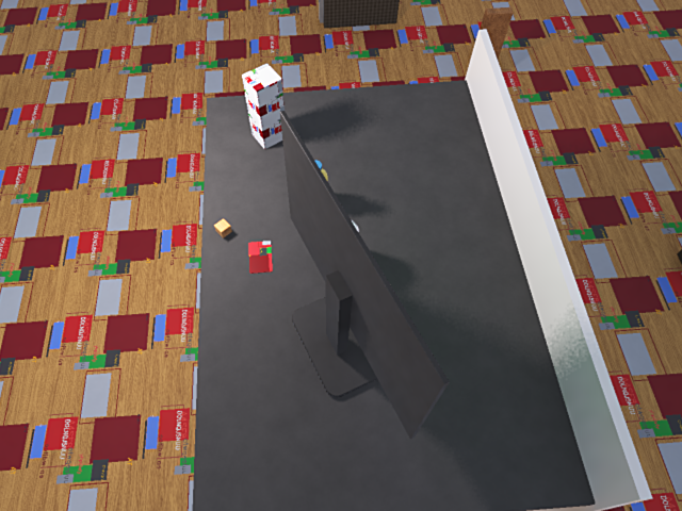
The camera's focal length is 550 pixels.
Operator: Please report the distance between the lens and point x=266, y=94. In metres, please. Leave out the unit.
Robot: 1.33
Operator: what is distance of the box at x=264, y=104 to the camera
In metres, please. Leave out the unit.
Robot: 1.35
Operator: What is the depth value of the card at x=260, y=257? In metres, please. Leave out the unit.
Robot: 1.31
Operator: Using depth, how far is the card at x=260, y=257 from the box at x=264, y=104? In metres, please. Leave out the unit.
Robot: 0.38
